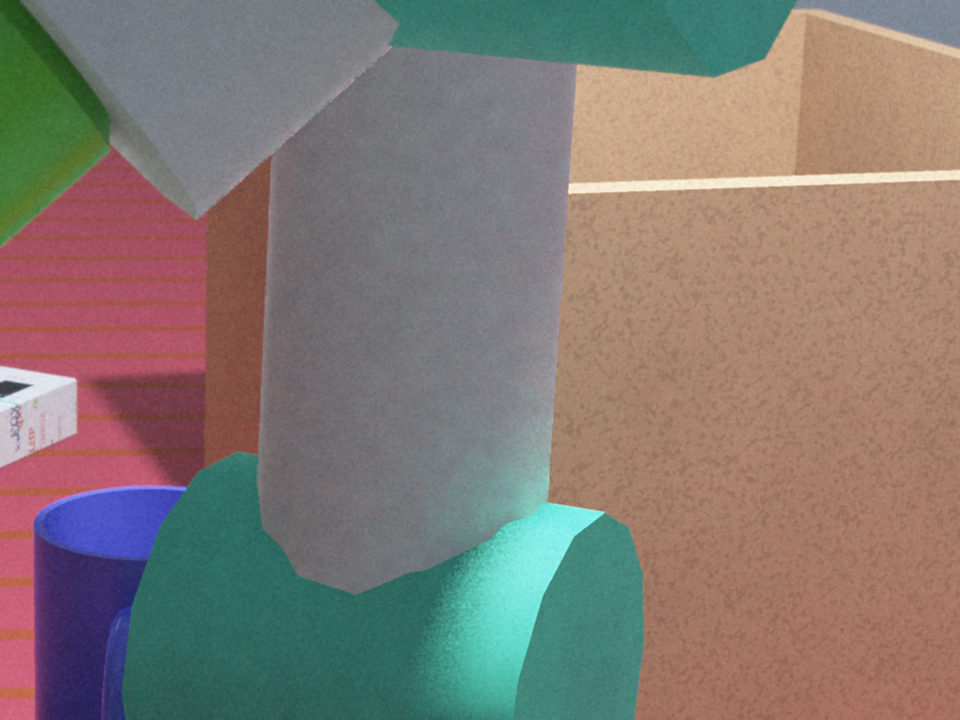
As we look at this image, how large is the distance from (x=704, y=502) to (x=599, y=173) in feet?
1.333

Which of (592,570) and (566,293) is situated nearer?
(592,570)

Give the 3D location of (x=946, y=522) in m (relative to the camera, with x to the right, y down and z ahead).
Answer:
(0.154, 0.054, 0.852)

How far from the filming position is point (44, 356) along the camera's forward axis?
4.623 feet

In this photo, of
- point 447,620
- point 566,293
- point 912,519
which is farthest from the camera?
point 912,519

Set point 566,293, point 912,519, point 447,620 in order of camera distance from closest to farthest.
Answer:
1. point 447,620
2. point 566,293
3. point 912,519

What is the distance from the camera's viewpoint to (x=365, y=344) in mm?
648

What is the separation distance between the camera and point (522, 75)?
641mm

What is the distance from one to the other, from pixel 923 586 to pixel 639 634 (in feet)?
0.546

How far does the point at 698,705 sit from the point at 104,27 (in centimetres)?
55.5

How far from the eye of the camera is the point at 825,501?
2.736ft

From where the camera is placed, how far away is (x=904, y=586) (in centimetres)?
85.3

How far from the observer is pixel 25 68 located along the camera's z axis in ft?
1.081

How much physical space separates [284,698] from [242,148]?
0.341 meters

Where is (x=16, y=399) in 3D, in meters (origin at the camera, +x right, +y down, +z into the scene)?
(-0.220, 0.019, 1.223)

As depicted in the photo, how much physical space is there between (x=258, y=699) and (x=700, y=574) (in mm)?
206

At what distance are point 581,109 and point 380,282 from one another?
0.560 m

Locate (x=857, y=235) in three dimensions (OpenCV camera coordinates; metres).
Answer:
(0.119, -0.039, 0.813)

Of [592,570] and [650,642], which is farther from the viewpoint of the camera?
[650,642]

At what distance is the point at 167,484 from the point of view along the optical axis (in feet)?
3.932

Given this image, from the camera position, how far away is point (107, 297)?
1.544 m

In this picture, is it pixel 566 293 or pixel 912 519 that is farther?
pixel 912 519

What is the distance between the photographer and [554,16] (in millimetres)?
329
